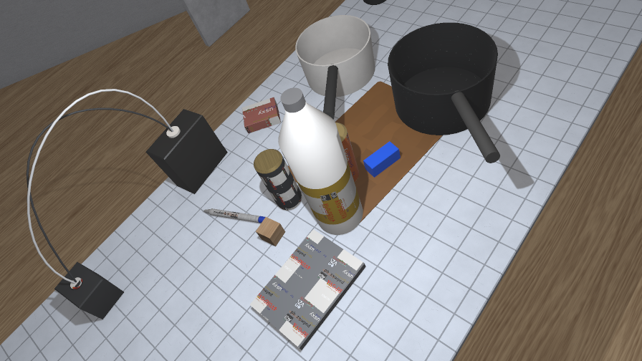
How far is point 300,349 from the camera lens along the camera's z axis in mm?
679

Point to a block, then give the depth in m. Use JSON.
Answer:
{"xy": [382, 159], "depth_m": 0.816}

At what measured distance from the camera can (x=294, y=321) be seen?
0.70 m

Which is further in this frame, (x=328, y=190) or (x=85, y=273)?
(x=85, y=273)

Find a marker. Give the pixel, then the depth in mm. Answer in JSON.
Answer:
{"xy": [235, 215], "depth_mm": 849}

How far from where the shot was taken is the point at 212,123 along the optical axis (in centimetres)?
218.6

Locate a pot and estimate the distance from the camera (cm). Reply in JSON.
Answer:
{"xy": [334, 49], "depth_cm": 107.1}

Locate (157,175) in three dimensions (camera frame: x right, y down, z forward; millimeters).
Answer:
(-788, -26, 2074)

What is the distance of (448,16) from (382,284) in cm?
69.4

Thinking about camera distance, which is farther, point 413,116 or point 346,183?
point 413,116

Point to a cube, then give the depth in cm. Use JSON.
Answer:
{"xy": [270, 231], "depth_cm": 78.3}

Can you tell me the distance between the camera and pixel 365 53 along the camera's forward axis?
0.92 m

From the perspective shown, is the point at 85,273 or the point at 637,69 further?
the point at 637,69

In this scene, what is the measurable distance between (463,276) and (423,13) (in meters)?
0.69

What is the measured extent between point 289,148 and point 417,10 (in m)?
0.69

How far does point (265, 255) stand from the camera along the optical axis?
79.8 cm

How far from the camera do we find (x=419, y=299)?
685mm

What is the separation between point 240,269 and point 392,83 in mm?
456

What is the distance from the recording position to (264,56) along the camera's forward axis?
2.40 meters

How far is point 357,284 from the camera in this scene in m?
0.72

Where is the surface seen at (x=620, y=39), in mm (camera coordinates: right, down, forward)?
(614, -290, 883)
